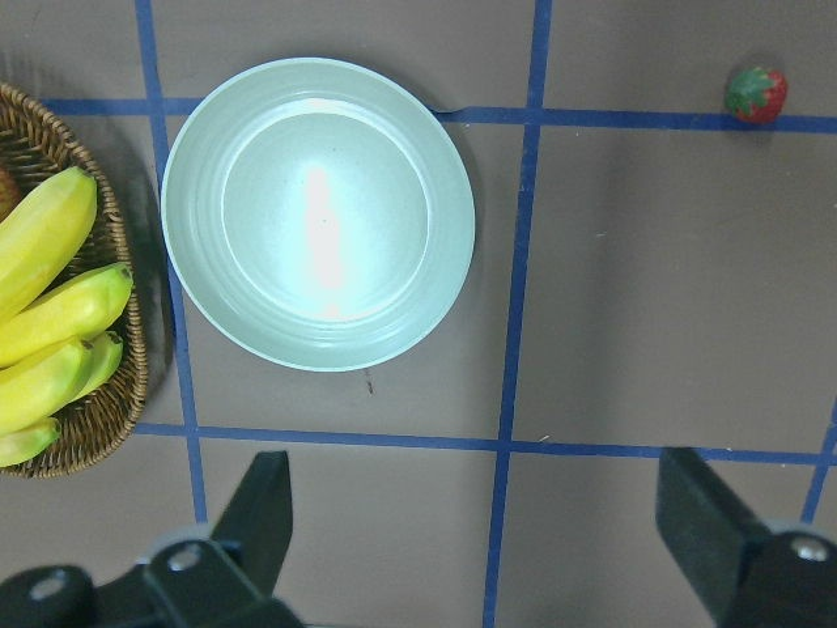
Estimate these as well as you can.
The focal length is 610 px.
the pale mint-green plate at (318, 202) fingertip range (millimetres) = 274
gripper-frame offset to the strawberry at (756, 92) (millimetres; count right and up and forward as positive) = +167, +121, +216
